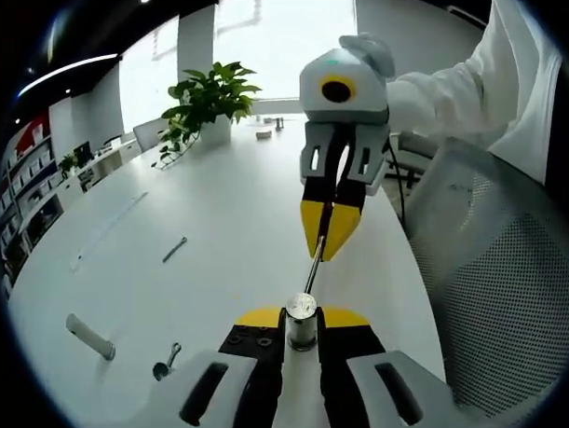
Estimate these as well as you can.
Prompt: distance camera the point at x=263, y=82
(Unit: centimeters)
Response: 199.9 cm

Prompt: distance camera the point at x=202, y=142
(Unit: centimeters)
Response: 73.3 cm

Prompt: distance camera the point at x=182, y=117
(Unit: centimeters)
Response: 64.3 cm

Prompt: distance camera the point at x=235, y=281
(Unit: centimeters)
Response: 20.6 cm

Prompt: distance camera the point at x=379, y=84
(Unit: centimeters)
Response: 11.5 cm

Prompt: distance camera the point at x=298, y=181
(Unit: centimeters)
Response: 40.8 cm

Prompt: distance from the point at x=379, y=84 to the point at x=298, y=181? (Unit: centimeters)
Response: 29.8 cm

Prompt: Checking: how far is the point at x=235, y=281 from the point at x=202, y=142? (Unit: centimeters)
Response: 70.7 cm

